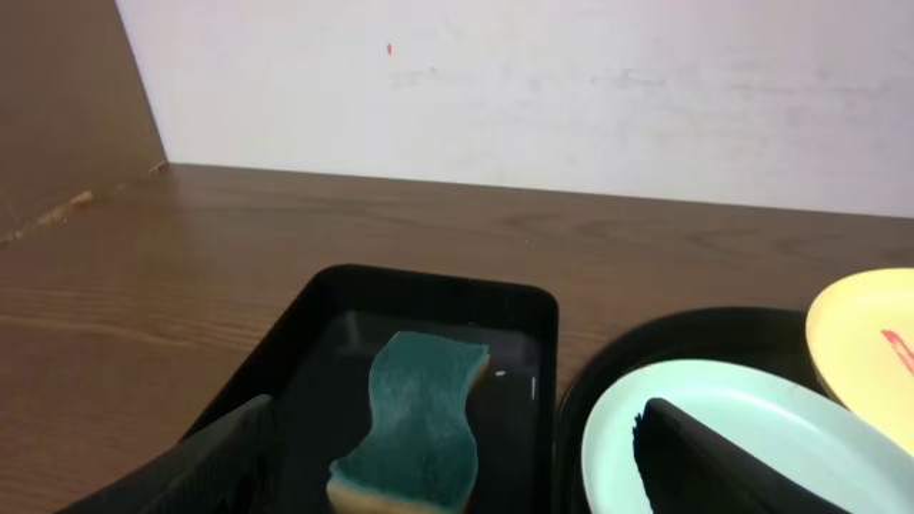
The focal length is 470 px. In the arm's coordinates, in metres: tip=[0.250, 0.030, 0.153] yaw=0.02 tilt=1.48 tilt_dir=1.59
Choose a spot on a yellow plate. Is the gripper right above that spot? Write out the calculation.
Yellow plate: pixel (861, 311)
Where the gripper would land: below the image
Gap right in the image: about 0.300 m
Gap up in the image: about 0.207 m
Image right, in the arm's axes = (cos(yaw), sin(yaw)) = (cos(0.02), sin(0.02)) = (1.000, 0.020)
Image up, in the arm's axes = (-sin(yaw), cos(yaw)) = (-0.020, 1.000)
Move = gap right * image right + gap up * image up = 0.300 * (1.000, 0.020) + 0.207 * (-0.020, 1.000) = (0.296, 0.213) m
New position = tip + move = (0.250, 0.030) + (0.296, 0.213) = (0.546, 0.243) m
Distance to move = sqrt(0.296^2 + 0.213^2) = 0.365 m
Lined up (within 0.02 m)? 0.365 >= 0.02, so no
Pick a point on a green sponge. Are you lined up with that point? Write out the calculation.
Green sponge: pixel (407, 470)
Where the gripper would land: below the image
Gap right in the image: about -0.022 m
Gap up in the image: about 0.079 m
Image right, in the arm's axes = (cos(yaw), sin(yaw)) = (cos(0.02), sin(0.02)) = (1.000, 0.020)
Image up, in the arm's axes = (-sin(yaw), cos(yaw)) = (-0.020, 1.000)
Move = gap right * image right + gap up * image up = -0.022 * (1.000, 0.020) + 0.079 * (-0.020, 1.000) = (-0.024, 0.079) m
New position = tip + move = (0.250, 0.030) + (-0.024, 0.079) = (0.226, 0.109) m
Distance to move = sqrt((-0.024)^2 + 0.079^2) = 0.083 m
Lined up (within 0.02 m)? 0.083 >= 0.02, so no
